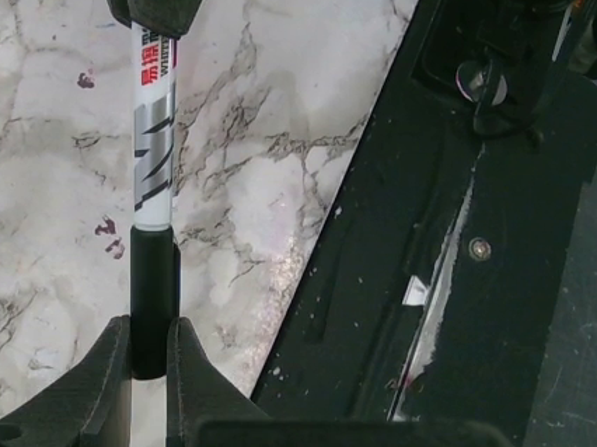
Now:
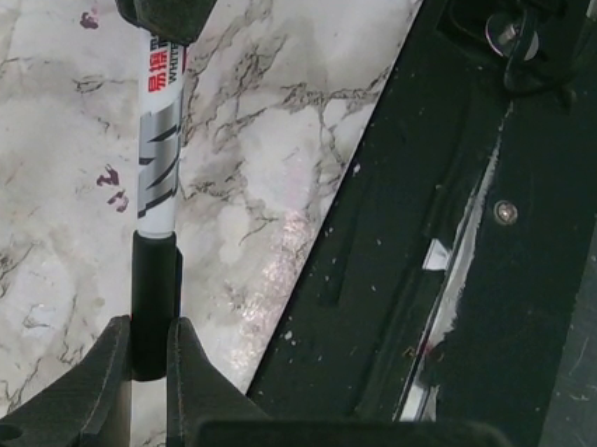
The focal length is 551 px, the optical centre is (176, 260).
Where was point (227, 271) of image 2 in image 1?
[218, 312]
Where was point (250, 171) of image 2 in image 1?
[237, 217]
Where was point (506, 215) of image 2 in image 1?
[480, 251]
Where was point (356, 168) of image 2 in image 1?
[338, 211]
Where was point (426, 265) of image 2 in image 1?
[406, 301]
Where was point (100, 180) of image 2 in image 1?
[98, 229]
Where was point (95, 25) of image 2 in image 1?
[92, 85]
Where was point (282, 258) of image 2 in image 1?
[269, 298]
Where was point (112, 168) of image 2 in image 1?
[109, 218]
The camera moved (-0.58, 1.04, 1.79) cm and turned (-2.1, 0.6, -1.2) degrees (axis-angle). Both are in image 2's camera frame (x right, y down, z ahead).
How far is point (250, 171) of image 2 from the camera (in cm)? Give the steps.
In image 1: (237, 217)
Lens distortion: small
Without the rotation = (237, 217) rotated by (2.1, -0.6, 1.2) degrees = (232, 198)
Disparity in y = 198 − 171 = 27 px
Pixels from centre = 198 − 260 = -62 px
Depth = (focal length × move down − pixels from centre × move ahead) ÷ disparity = (551 × 1.04 − (-62) × 1.79) ÷ 27 = (573.04 − (-110.98)) ÷ 27 = 684.02 ÷ 27 = 25.3 cm
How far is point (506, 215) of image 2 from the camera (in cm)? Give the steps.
In image 1: (480, 251)
Lens distortion: small
Without the rotation = (480, 251) rotated by (2.1, -0.6, 1.2) degrees = (473, 237)
Disparity in x = 473 − 506 = -33 px
Pixels from centre = 473 − 176 = 297 px
Depth = (focal length × move right − pixels from centre × move ahead) ÷ disparity = (551 × (-0.58) − 297 × 1.79) ÷ (-33) = (-319.58 − 531.63) ÷ (-33) = -851.21 ÷ (-33) = 25.8 cm
